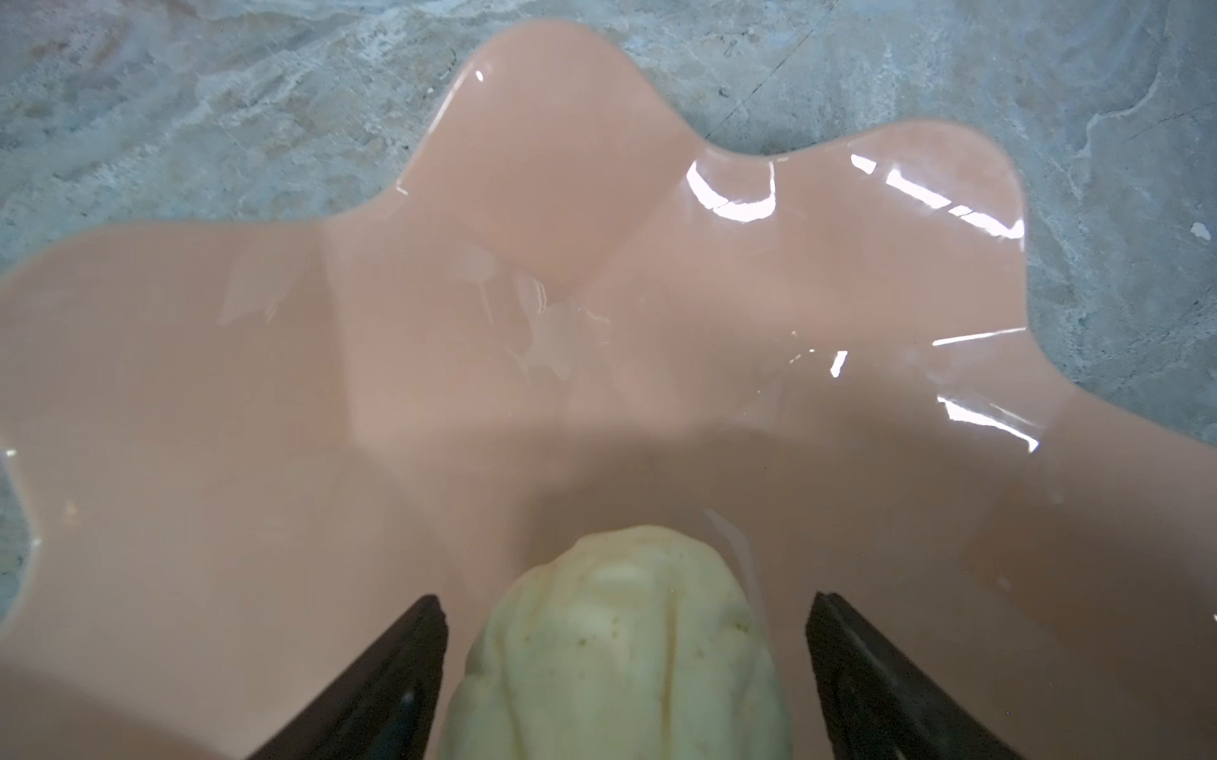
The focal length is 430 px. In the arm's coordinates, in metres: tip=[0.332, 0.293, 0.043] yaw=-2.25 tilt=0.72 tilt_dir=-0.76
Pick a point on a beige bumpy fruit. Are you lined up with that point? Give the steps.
Beige bumpy fruit: pixel (618, 657)
Spot straight below the gripper: (621, 618)
Offset right in the image ≈ -0.002 m
Offset up in the image ≈ 0.000 m
Image right, in the arm's axes = (cos(yaw), sin(yaw)) = (cos(-2.25), sin(-2.25)) = (-0.628, -0.778)
Image up, in the arm's axes = (-sin(yaw), cos(yaw)) = (0.778, -0.628)
Move = offset right × image right + offset up × image up = -0.002 × (-0.628, -0.778) + 0.000 × (0.778, -0.628) = (0.001, 0.002) m
New position = tip + move = (0.332, 0.293) + (0.001, 0.002) = (0.333, 0.295) m
Length of the move = √(0.001² + 0.002²) = 0.002 m
Lined up (within 0.02 m)? 0.002 < 0.02, so yes
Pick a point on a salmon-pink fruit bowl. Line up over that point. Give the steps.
Salmon-pink fruit bowl: pixel (593, 296)
Spot straight below the gripper: (621, 618)
Offset right in the image ≈ -0.007 m
Offset up in the image ≈ 0.074 m
Image right, in the arm's axes = (cos(yaw), sin(yaw)) = (cos(-2.25), sin(-2.25)) = (-0.628, -0.778)
Image up, in the arm's axes = (-sin(yaw), cos(yaw)) = (0.778, -0.628)
Move = offset right × image right + offset up × image up = -0.007 × (-0.628, -0.778) + 0.074 × (0.778, -0.628) = (0.062, -0.041) m
New position = tip + move = (0.332, 0.293) + (0.062, -0.041) = (0.394, 0.252) m
Length of the move = √(0.062² + (-0.041)²) = 0.074 m
Already lined up (within 0.02 m)? 0.074 ≥ 0.02, so no
